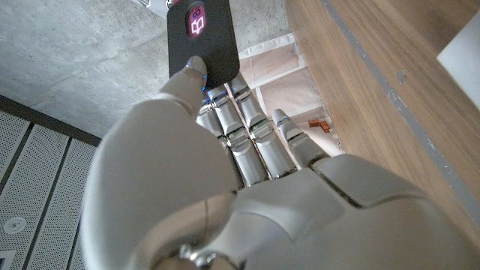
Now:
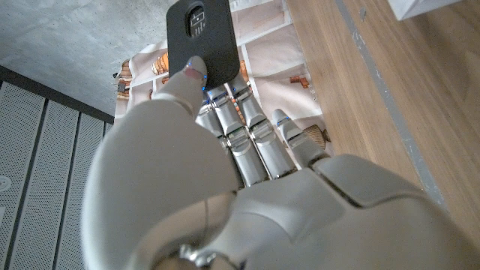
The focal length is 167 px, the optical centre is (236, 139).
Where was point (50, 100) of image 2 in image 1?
[73, 139]
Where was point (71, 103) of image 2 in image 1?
[92, 140]
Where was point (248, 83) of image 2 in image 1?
hidden
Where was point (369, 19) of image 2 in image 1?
[411, 82]
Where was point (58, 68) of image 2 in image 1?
[83, 110]
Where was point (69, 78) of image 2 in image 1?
[92, 118]
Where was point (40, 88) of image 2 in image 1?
[65, 128]
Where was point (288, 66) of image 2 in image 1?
[305, 109]
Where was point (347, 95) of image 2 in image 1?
[384, 153]
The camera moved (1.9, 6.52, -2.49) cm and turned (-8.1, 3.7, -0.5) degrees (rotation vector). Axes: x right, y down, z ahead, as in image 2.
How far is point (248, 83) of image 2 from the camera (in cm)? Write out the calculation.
In image 1: hidden, so can't triangulate
Estimated depth ≈ 62.5 cm
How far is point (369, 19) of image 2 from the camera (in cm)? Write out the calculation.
In image 1: (411, 82)
Lens distortion: small, but non-square pixels can throw off triangulation
Estimated depth ≈ 24.5 cm
